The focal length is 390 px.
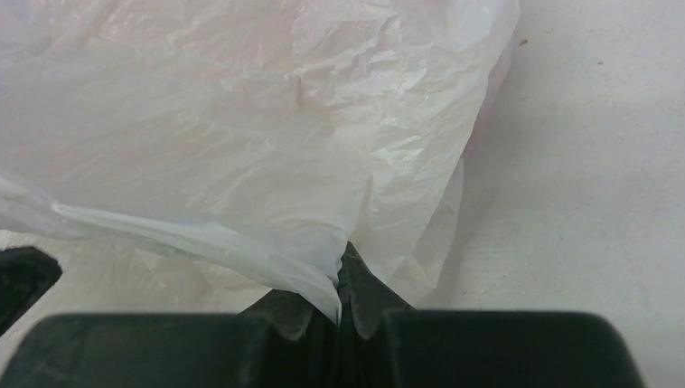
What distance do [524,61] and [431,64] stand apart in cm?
6.5

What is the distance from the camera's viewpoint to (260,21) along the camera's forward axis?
25.8 centimetres

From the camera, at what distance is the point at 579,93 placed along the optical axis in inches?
8.50

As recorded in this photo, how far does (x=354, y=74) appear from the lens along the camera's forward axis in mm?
225

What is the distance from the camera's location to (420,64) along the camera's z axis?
0.209 m

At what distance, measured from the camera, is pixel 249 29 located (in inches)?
10.12

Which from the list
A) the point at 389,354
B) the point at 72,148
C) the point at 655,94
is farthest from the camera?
the point at 72,148

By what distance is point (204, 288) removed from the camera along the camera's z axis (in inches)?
9.34

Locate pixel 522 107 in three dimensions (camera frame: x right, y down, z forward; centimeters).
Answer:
(10.3, -5.0, 22.4)

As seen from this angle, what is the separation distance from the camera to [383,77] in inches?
8.54

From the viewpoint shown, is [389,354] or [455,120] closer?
[389,354]

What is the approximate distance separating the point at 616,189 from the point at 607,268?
41 millimetres

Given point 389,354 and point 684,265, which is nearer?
point 389,354

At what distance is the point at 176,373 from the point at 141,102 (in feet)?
0.832

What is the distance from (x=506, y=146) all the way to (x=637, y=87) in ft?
0.236

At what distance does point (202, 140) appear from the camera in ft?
0.754

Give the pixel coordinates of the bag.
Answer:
(232, 119)

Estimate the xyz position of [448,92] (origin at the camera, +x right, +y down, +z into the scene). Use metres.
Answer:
(0.054, -0.051, 0.200)
